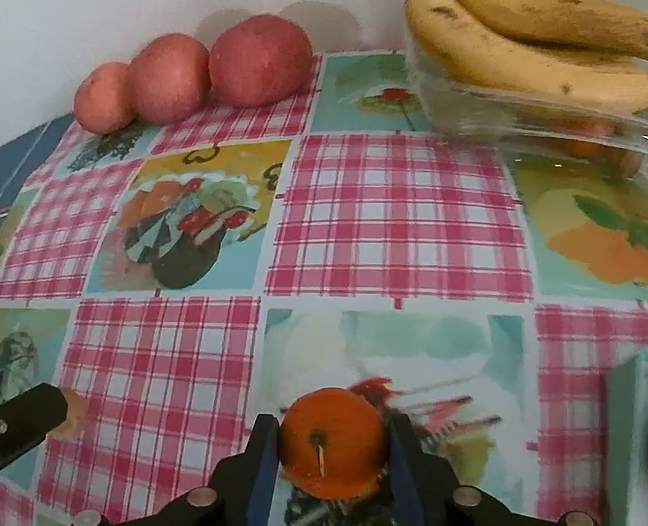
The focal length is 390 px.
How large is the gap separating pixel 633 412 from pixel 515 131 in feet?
0.48

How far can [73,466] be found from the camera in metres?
0.15

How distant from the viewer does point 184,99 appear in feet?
0.89

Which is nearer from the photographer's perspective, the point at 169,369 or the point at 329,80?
the point at 169,369

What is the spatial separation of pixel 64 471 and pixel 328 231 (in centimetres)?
18.9

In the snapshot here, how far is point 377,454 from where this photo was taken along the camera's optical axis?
0.332ft

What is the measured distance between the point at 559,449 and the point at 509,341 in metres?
0.05

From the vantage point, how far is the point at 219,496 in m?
0.07

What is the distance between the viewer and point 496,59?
156mm

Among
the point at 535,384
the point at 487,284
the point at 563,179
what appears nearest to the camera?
the point at 535,384

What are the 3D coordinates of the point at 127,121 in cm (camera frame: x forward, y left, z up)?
(30.7, 17.9, 13.8)

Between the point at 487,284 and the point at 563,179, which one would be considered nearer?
the point at 487,284

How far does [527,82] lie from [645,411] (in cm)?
16.3

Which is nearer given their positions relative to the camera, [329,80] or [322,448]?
[322,448]

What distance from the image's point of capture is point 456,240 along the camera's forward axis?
0.574 ft

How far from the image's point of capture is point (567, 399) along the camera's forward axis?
12.9 centimetres

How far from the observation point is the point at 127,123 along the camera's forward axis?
0.31 m

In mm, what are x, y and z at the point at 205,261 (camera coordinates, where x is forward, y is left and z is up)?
(195, 62, 2)

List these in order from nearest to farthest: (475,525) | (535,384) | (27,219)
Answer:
(475,525)
(535,384)
(27,219)

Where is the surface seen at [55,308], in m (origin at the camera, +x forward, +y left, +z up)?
(0.202, 0.172, -0.022)

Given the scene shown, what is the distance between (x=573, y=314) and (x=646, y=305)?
0.152 feet

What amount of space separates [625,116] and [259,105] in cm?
24.4

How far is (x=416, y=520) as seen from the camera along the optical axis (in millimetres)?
64
